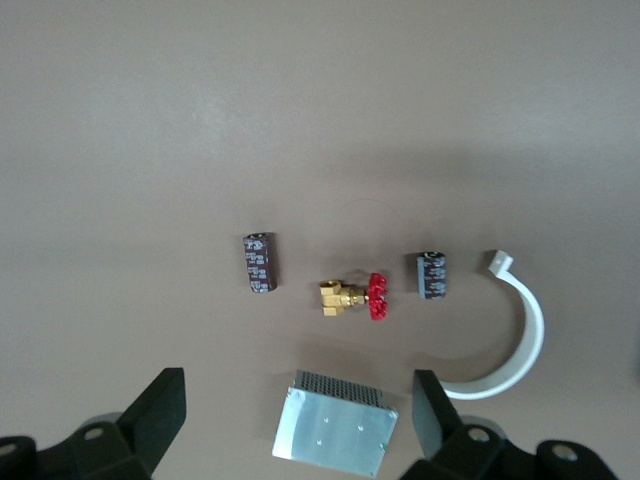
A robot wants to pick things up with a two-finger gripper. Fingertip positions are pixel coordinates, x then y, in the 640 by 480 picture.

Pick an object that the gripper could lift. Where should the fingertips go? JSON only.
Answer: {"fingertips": [[406, 274], [450, 270]]}

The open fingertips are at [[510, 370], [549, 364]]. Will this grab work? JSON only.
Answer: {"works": false, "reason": "finger_hits_object"}

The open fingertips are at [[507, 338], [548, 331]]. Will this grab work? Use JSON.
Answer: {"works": true}

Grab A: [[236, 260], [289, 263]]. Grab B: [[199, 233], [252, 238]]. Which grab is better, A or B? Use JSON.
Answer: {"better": "A", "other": "finger_hits_object"}

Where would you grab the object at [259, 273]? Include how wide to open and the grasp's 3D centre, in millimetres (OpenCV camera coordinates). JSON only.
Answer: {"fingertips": [[241, 263], [282, 257]], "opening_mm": 47, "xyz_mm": [-68, 18, 434]}

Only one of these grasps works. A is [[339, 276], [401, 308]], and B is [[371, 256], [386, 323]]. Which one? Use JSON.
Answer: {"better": "B", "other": "blocked"}

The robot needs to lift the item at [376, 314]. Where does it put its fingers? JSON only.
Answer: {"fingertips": [[357, 270], [391, 313]]}

